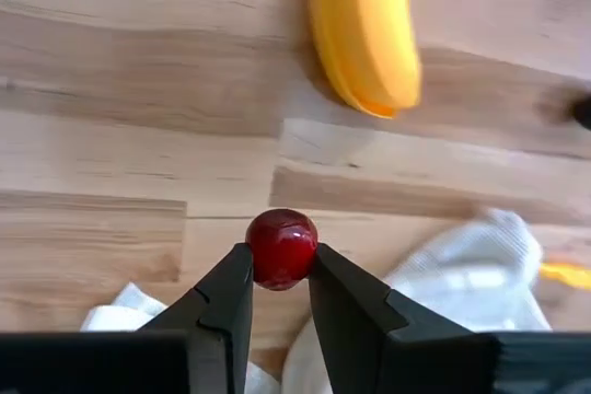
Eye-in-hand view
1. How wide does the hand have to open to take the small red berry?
1.8 cm
